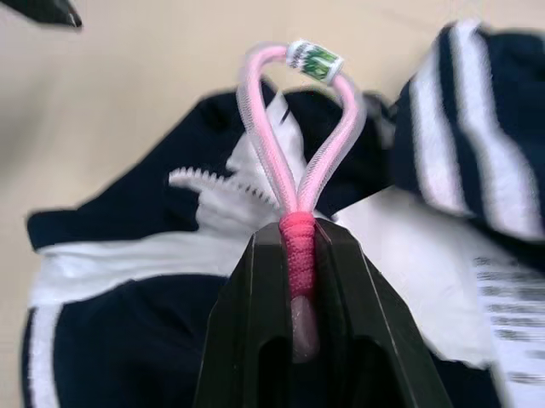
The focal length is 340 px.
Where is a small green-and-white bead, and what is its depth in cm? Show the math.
Position in the image: (315, 59)
Edge pixels: (288, 47), (338, 73)
Size in pixels = √((338 - 288)² + (73 - 47)²) = 56 px
Physical size ≈ 1.9 cm
Distance from the camera = focal length × physical size / size in pixels = 340 × 1.9 / 56 = 11.5 cm
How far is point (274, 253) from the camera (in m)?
0.071
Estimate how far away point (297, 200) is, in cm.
9.0
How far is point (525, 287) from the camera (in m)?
0.122
